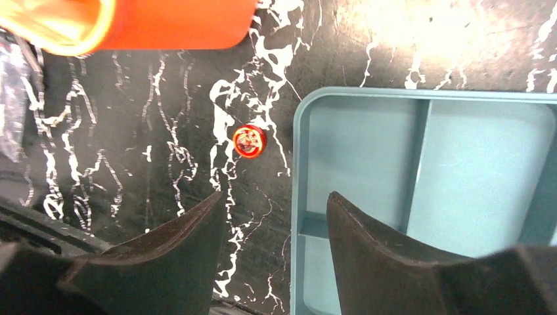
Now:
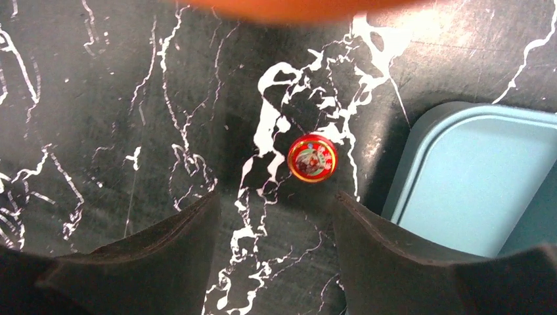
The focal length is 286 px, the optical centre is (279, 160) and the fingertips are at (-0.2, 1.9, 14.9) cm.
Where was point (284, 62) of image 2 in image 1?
[222, 79]
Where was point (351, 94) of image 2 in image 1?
[265, 95]
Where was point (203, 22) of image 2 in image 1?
[175, 63]
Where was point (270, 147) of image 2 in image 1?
[225, 137]
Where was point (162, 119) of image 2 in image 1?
[160, 125]
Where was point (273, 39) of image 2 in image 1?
[213, 67]
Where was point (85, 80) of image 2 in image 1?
[118, 106]
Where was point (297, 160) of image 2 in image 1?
[238, 142]
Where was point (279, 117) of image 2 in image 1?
[226, 116]
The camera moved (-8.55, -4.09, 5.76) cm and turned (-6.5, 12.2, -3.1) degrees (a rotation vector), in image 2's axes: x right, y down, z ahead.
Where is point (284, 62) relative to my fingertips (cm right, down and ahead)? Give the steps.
Match in image 1: (222, 79)
Lens distortion: small
Corrected for the turn = (222, 79) rotated by (6.5, -12.2, 3.1) degrees = (157, 30)
Disparity in x = 157 - 284 = -127 px
Pixels from centre = 157 - 279 = -122 px
Depth = (focal length * move right - pixels from centre * move ahead) / disparity = (286 * (-8.55) - (-122) * 5.76) / (-127) = (-2445.3 - (-702.72)) / (-127) = -1742.58 / (-127) = 13.7 cm
Right of the camera = (x - centre x) * depth / focal length = (284 - 279) * 13.7 / 286 = 0.2 cm
Down from the camera = (y - centre y) * depth / focal length = (62 - 160) * 13.7 / 286 = -4.7 cm
Offset = (right, down, depth) - fingertips = (0.2, -4.7, 13.7) - (-0.2, 1.9, 14.9) = (0.4, -6.6, -1.2) cm
Between the fingers? no
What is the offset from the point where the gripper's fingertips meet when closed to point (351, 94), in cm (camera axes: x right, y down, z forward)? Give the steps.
Match in image 1: (265, 95)
Lens distortion: small
Corrected for the turn = (265, 95) rotated by (6.5, -12.2, 3.1) degrees = (206, 54)
Disparity in x = 206 - 351 = -145 px
Pixels from centre = 206 - 279 = -73 px
Depth = (focal length * move right - pixels from centre * move ahead) / disparity = (286 * (-8.55) - (-73) * 5.76) / (-145) = (-2445.3 - (-420.48)) / (-145) = -2024.82 / (-145) = 14.0 cm
Right of the camera = (x - centre x) * depth / focal length = (351 - 279) * 14.0 / 286 = 3.5 cm
Down from the camera = (y - centre y) * depth / focal length = (94 - 160) * 14.0 / 286 = -3.2 cm
Offset = (right, down, depth) - fingertips = (3.5, -3.2, 14.0) - (-0.2, 1.9, 14.9) = (3.7, -5.1, -0.9) cm
Between the fingers? no
